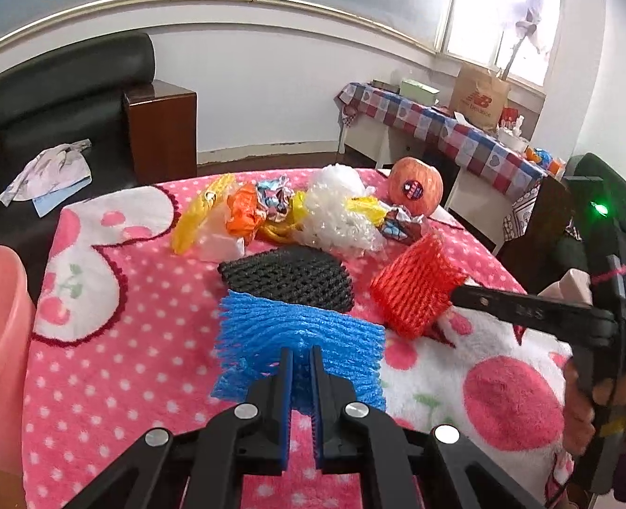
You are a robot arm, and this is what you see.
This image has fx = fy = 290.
far object the surface at (187, 334) vs the surface at (352, 435) - The surface at (187, 334).
the surface at (187, 334) / the surface at (494, 412) distance - 24 cm.
nearest pick (the surface at (140, 153), the surface at (540, 234)) - The surface at (140, 153).
the surface at (75, 392) depth (from camera) - 13 cm.
Euclidean the surface at (75, 392)–the surface at (540, 234) - 140 cm.
lens-to-surface at (494, 412) distance - 17 cm.
depth of the surface at (428, 373) - 19 cm.
